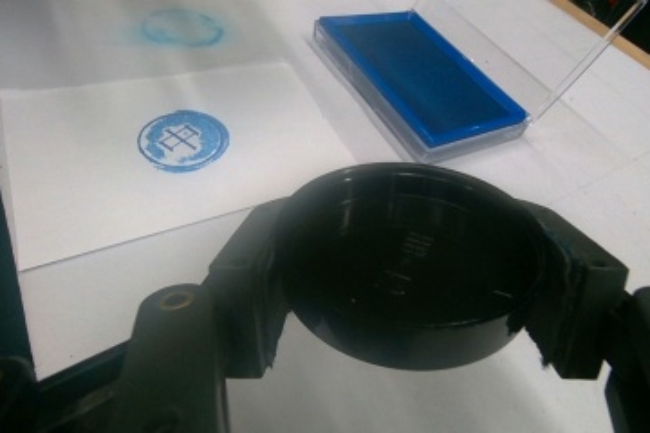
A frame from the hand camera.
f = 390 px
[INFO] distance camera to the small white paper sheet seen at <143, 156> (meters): 0.18
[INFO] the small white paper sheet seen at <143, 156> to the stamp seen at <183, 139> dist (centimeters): 2
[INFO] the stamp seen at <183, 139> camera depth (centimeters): 20
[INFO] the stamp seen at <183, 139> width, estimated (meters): 0.04
